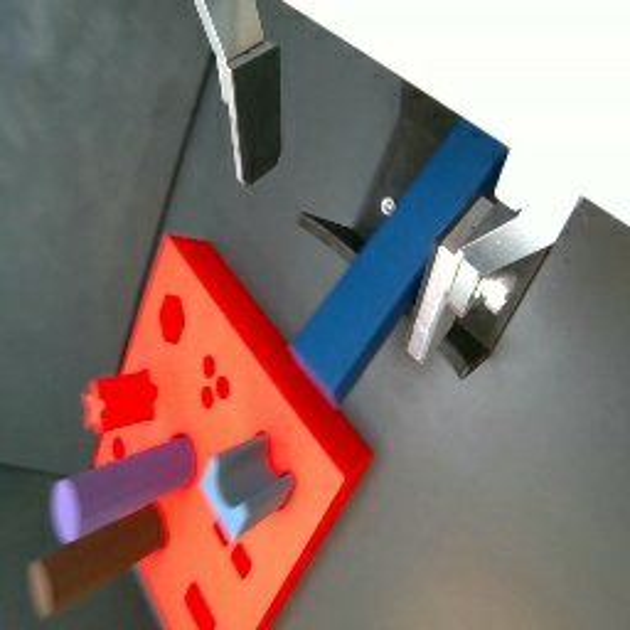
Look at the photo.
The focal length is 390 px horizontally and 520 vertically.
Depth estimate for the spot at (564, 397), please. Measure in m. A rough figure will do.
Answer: 0.23 m
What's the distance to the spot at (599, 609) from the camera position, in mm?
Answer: 223 mm
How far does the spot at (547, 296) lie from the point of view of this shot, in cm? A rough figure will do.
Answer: 23 cm
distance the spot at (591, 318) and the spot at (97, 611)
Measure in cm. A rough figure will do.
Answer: 53 cm
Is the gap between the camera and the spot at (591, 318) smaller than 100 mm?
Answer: nope
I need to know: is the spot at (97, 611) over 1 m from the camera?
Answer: nope
